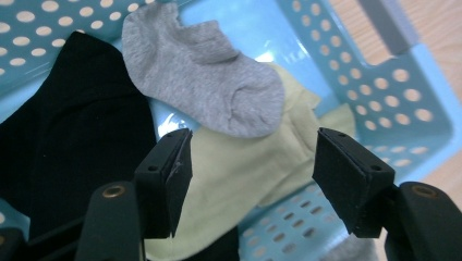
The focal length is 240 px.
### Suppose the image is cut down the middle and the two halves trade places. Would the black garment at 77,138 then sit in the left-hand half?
no

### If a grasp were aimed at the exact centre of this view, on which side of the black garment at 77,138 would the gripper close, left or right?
right

